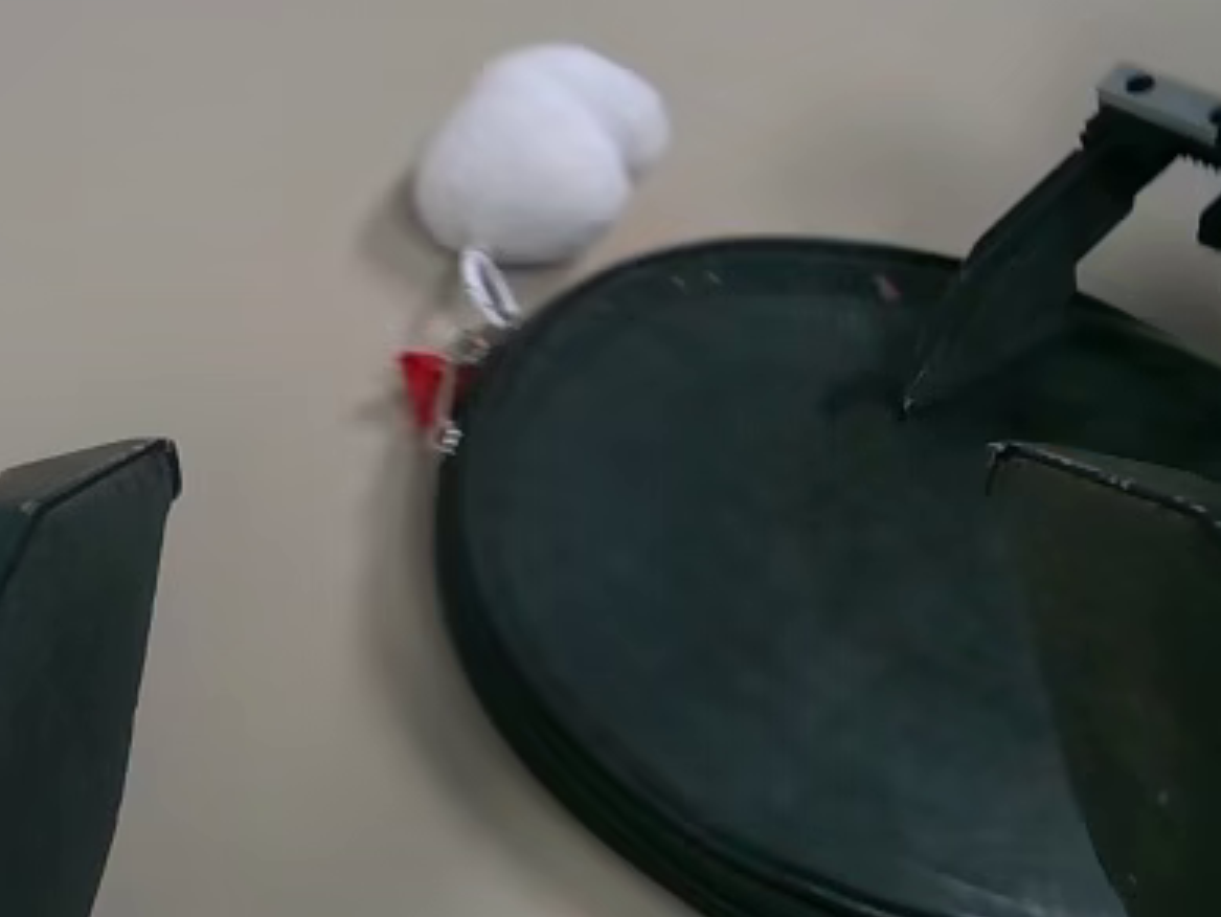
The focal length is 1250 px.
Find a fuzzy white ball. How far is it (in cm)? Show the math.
Position in the image: (522, 180)
Edge pixels: (474, 247), (607, 61)
Apparent span = √((607 - 474)² + (247 - 61)²) = 229 px
Physical span ≈ 5.9 cm
Distance = focal length · physical span / apparent span = 1250 · 5.9 / 229 = 32.2 cm
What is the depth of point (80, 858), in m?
0.077
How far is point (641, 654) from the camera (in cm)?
21.5
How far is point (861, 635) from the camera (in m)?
0.219
